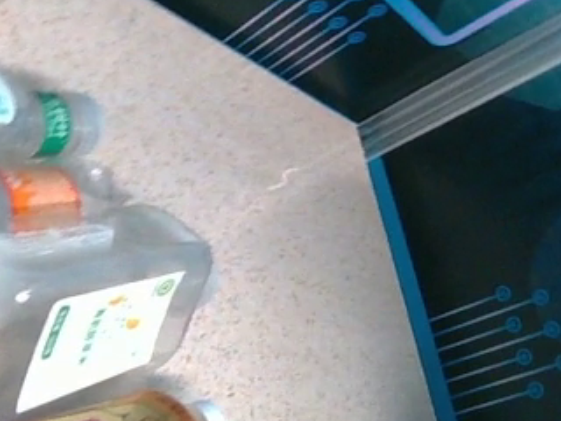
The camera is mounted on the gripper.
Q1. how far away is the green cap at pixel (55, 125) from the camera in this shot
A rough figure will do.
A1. About 39 centimetres.

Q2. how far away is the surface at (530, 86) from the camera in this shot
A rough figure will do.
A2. About 80 centimetres.

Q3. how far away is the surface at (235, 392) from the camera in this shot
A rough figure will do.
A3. About 49 centimetres.

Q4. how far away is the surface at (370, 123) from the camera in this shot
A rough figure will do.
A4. About 89 centimetres.

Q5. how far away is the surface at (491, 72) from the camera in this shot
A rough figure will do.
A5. About 81 centimetres.

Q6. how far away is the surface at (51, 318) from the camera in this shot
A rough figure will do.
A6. About 30 centimetres.

